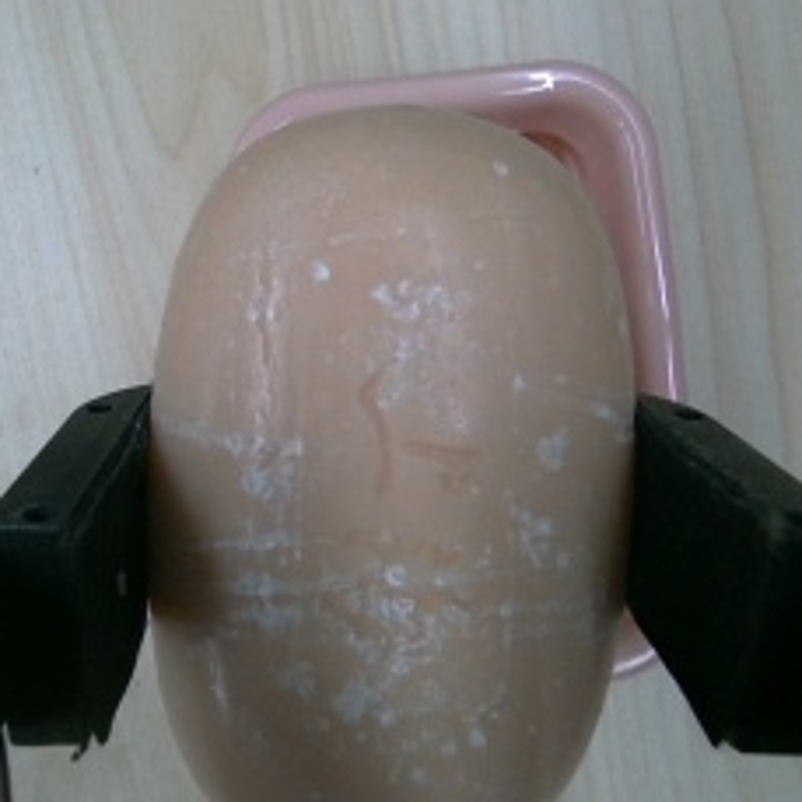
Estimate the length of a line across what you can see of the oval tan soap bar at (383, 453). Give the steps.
True size ≈ 5.1 cm
Edges: (152, 453), (632, 453)
Apparent size = 632 - 152 = 480 px
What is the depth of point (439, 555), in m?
0.07
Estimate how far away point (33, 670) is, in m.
0.07
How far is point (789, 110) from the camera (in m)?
0.18
